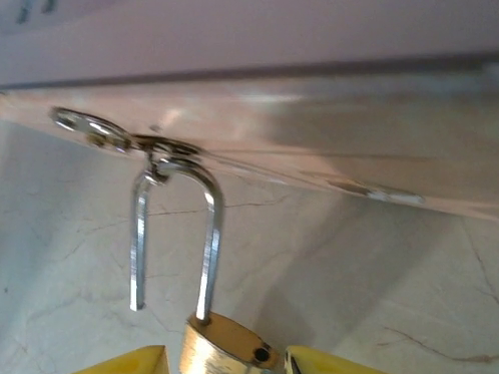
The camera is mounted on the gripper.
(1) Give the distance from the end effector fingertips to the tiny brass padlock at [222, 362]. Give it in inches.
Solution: 1.0 inches
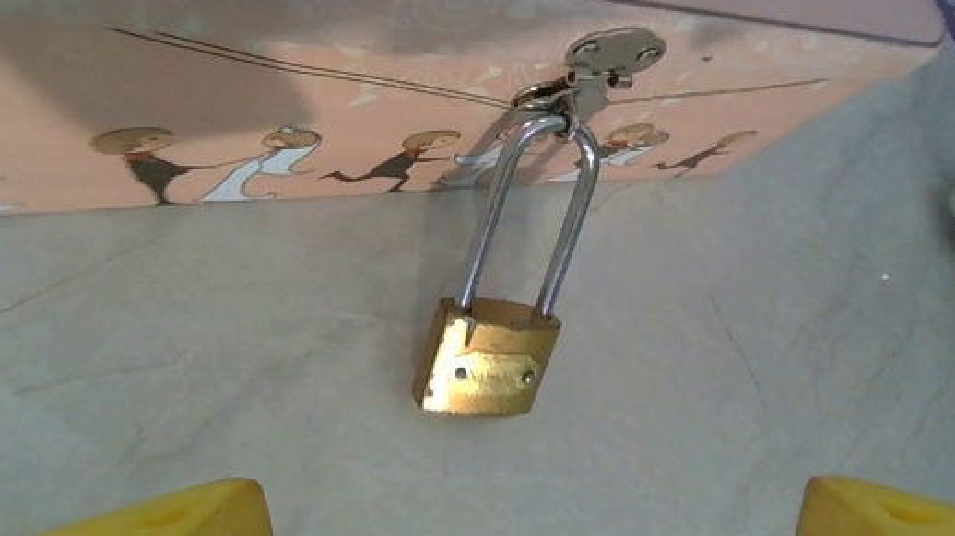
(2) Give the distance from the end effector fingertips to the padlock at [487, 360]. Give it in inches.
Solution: 2.9 inches
